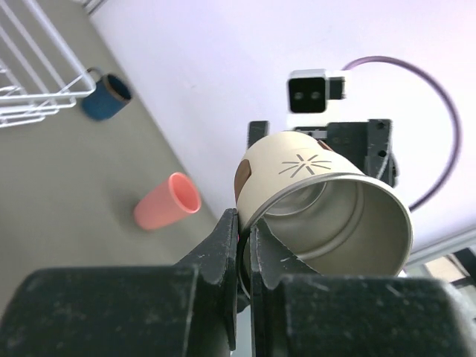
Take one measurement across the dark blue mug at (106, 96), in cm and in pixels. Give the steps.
Actual size ≈ 8.9 cm
Edges: (103, 119), (111, 73)
Size in pixels = √((111 - 103)² + (119 - 73)²) = 47 px
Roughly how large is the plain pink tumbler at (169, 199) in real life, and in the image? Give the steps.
Actual size ≈ 12.1 cm
Edges: (134, 217), (195, 187)
Size in pixels = √((195 - 134)² + (217 - 187)²) = 68 px
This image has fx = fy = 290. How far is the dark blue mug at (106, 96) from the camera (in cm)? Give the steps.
Distance from the camera = focal length · actual size / size in pixels = 290 · 8.9 / 47 = 54.9 cm
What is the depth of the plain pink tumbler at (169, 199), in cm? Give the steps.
Distance from the camera = focal length · actual size / size in pixels = 290 · 12.1 / 68 = 51.6 cm
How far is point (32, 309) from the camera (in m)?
0.031
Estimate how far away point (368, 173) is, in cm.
24.4
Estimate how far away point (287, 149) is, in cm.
15.1
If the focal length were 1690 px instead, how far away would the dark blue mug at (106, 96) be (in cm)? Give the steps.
Distance from the camera = focal length · actual size / size in pixels = 1690 · 8.9 / 47 = 320.0 cm
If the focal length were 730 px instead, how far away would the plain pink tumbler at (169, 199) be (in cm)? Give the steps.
Distance from the camera = focal length · actual size / size in pixels = 730 · 12.1 / 68 = 129.9 cm
